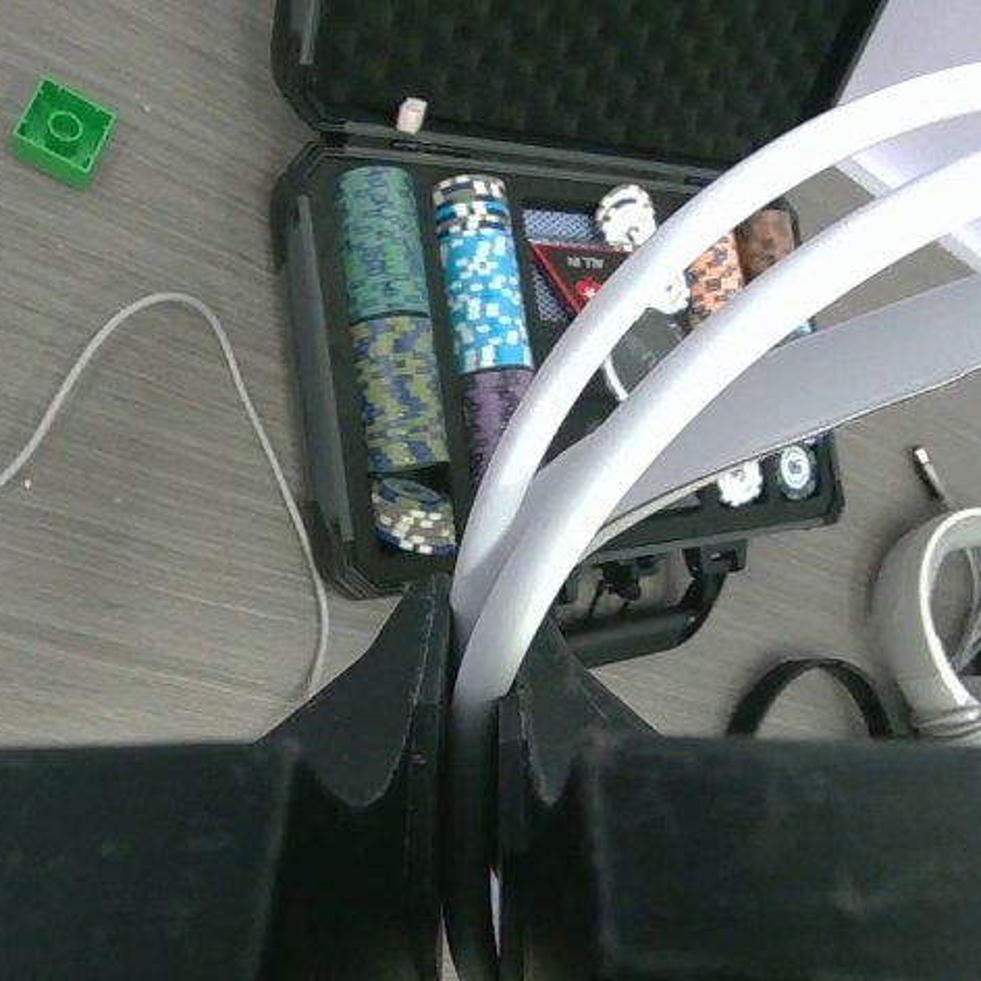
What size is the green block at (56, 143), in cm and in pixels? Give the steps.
Physical size ~ 3.8 cm
Opposite edges: (43, 172), (81, 95)
Size in the image = sqrt((81 - 43)**2 + (172 - 95)**2) = 86 px
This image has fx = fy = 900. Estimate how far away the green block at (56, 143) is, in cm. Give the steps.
Depth = focal length * physical size / size in the image = 900 * 3.8 / 86 = 39.8 cm
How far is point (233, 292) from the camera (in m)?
0.43
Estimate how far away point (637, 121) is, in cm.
50.0
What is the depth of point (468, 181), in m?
0.43
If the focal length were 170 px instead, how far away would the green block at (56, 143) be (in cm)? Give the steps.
Depth = focal length * physical size / size in the image = 170 * 3.8 / 86 = 7.5 cm
